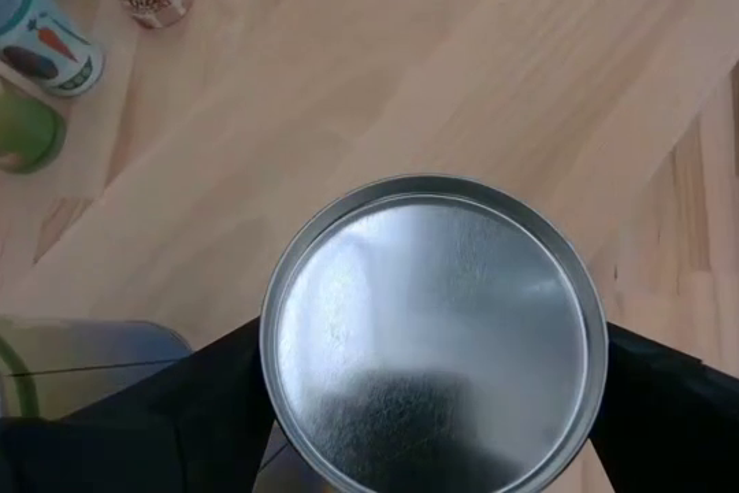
Q: If a pan meant to centre the green-labelled can seen at (7, 128) went the right way but far too far, which edge of the view would the green-labelled can seen at (7, 128) drift toward, right or left?
A: right
Q: If the photo were read like a map with north at the top, which of the silvery-topped can seen at (22, 29) or the green-labelled can seen at (7, 128) would be further south?
A: the green-labelled can
Q: To slide the silvery-topped can seen at (22, 29) toward the centre of the photo, which side of it should I push, right or left?
A: left
